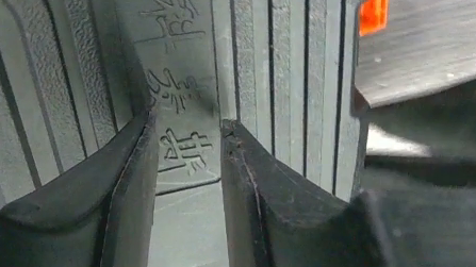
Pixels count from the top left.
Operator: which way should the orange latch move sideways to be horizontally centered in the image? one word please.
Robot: left
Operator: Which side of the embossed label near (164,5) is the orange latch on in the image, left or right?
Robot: right
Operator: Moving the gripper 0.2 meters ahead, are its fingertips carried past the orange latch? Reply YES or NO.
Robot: YES.
